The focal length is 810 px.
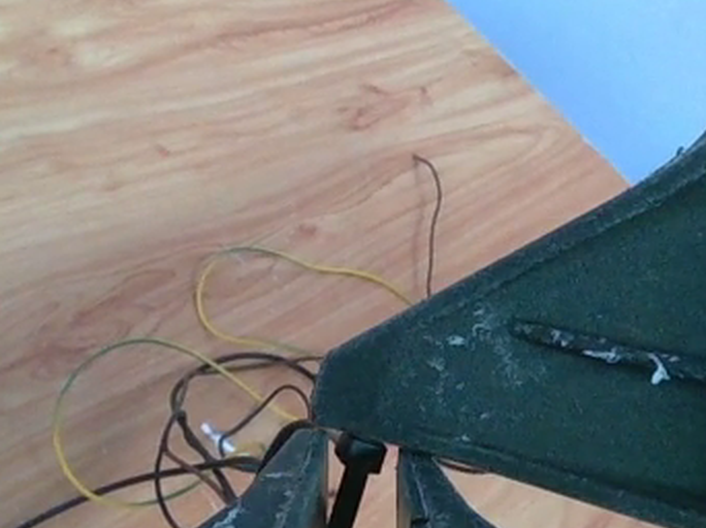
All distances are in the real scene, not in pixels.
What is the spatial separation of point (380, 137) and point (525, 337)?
378mm

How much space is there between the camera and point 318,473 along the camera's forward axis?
12.5 centimetres

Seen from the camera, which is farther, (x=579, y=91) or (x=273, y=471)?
(x=579, y=91)

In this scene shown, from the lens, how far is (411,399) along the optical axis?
0.131m

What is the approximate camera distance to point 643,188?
0.124 metres

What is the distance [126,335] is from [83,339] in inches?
0.71

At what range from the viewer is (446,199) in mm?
483

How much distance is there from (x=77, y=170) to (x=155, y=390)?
12.2 centimetres

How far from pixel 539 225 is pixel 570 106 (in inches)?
7.62

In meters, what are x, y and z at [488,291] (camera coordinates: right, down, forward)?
(0.022, 0.005, 0.130)

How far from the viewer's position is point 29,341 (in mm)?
322

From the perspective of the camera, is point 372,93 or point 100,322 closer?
point 100,322

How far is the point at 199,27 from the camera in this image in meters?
0.492

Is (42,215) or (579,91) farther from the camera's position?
(579,91)

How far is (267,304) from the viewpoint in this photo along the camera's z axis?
1.250ft

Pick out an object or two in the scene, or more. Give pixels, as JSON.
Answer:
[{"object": "zip tie", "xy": [345, 510]}]

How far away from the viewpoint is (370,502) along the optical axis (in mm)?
335

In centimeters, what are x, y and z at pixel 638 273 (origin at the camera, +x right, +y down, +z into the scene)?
(4.5, 0.2, 12.7)
